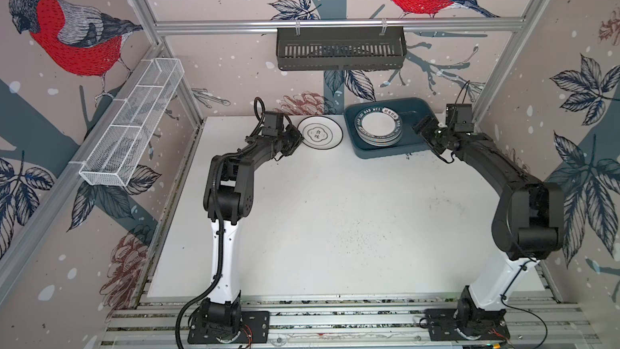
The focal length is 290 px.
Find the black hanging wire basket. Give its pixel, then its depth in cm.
(322, 49), 107.5 cm
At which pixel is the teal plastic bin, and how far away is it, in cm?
(362, 149), 107.6 cm
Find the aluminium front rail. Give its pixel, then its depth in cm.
(297, 322), 75.6 cm
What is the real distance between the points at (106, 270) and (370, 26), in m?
1.045
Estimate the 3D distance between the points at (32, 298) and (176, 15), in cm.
80.3
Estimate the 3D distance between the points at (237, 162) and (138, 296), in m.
0.541
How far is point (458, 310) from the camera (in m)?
0.689
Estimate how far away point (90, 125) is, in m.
0.713
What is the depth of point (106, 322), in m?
0.748
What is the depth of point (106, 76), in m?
0.769
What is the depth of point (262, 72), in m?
1.106
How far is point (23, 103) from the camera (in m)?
0.561
